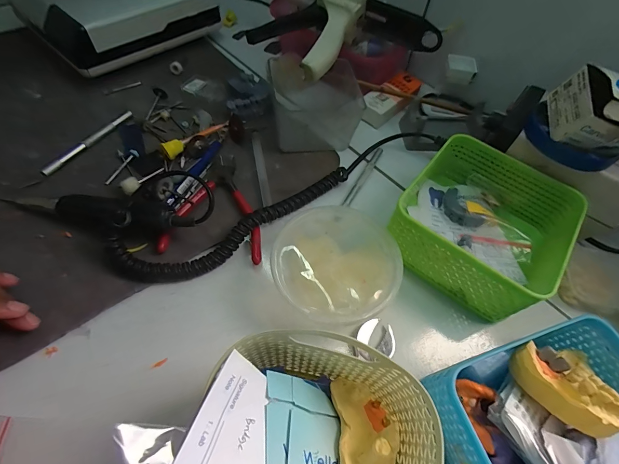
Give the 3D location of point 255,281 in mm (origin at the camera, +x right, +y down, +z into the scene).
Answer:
(-48, 44, 278)

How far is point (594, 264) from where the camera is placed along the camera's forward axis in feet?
0.962

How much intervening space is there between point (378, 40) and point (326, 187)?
0.739 ft

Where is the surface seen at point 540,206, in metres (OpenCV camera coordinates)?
(0.222, -0.024, 0.301)

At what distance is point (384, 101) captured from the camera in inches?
15.36

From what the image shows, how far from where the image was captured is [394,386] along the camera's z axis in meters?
0.183

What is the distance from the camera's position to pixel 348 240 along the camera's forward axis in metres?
0.278

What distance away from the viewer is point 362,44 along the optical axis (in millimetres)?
407

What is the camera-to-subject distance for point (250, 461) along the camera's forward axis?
5.76 inches

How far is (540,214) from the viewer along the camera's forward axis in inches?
12.01

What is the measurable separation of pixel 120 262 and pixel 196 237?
6.4 cm

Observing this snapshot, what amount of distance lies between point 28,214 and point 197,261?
16.7cm

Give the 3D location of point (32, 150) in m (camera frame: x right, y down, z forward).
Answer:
(-0.294, -0.087, 0.332)

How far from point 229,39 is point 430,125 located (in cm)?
32.4

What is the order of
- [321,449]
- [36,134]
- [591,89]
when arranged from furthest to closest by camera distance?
1. [36,134]
2. [591,89]
3. [321,449]

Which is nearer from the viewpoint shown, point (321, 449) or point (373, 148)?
point (321, 449)

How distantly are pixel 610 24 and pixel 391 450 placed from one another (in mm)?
891

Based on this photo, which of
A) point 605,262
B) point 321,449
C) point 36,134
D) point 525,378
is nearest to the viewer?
point 321,449

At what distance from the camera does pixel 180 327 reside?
25.4cm

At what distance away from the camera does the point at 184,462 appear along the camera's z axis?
129 mm

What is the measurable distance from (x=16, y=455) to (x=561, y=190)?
1.519ft

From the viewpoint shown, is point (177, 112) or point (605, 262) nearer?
point (605, 262)

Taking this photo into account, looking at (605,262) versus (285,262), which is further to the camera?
(605,262)
